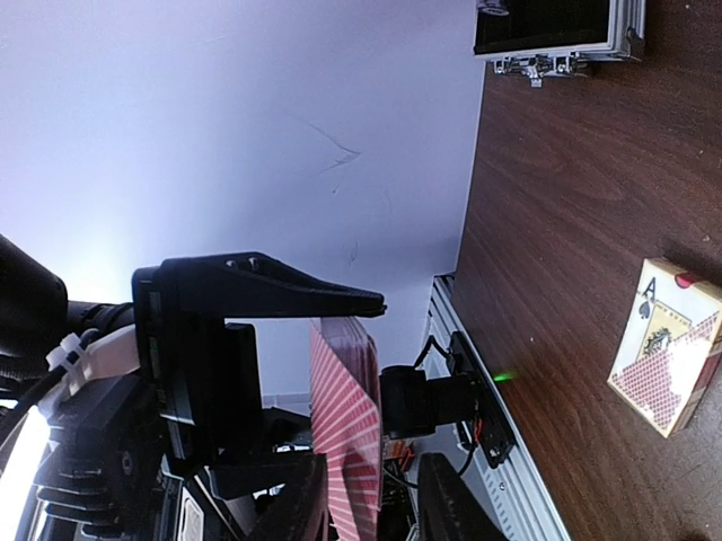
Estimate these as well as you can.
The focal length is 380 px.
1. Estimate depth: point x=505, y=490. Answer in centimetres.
38.5 cm
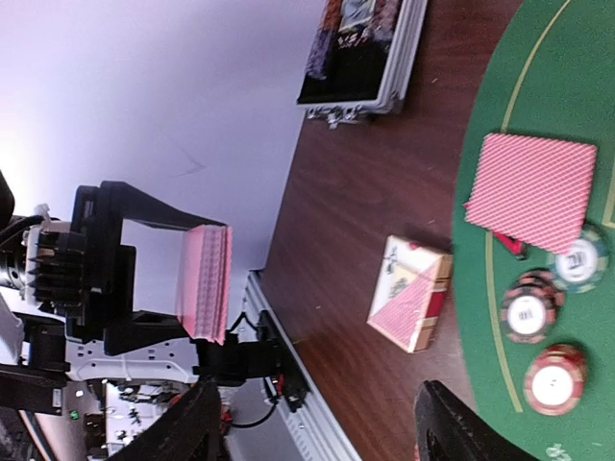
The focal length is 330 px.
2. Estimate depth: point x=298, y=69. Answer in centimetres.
54.4 cm
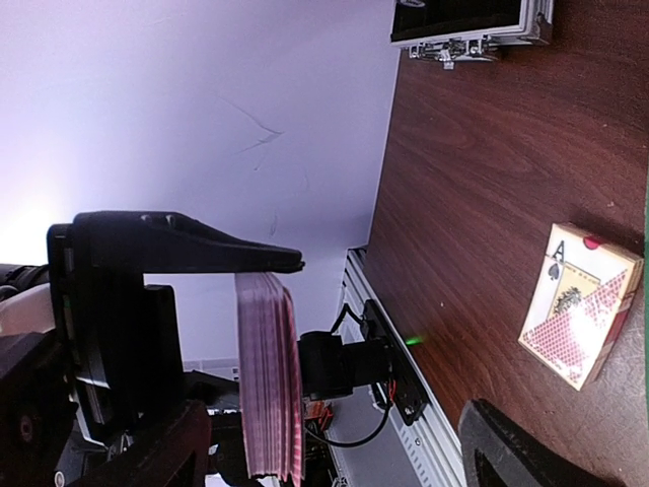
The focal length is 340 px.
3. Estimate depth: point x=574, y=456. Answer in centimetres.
17.3 cm
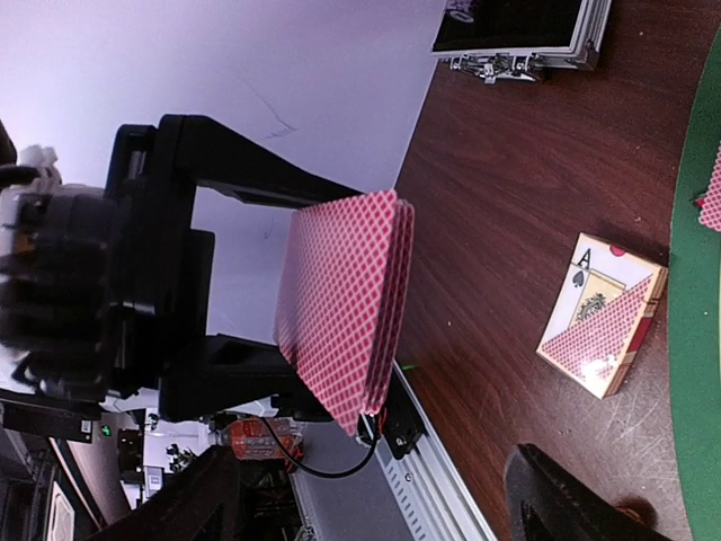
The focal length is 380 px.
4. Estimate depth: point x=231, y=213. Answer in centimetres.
52.6 cm
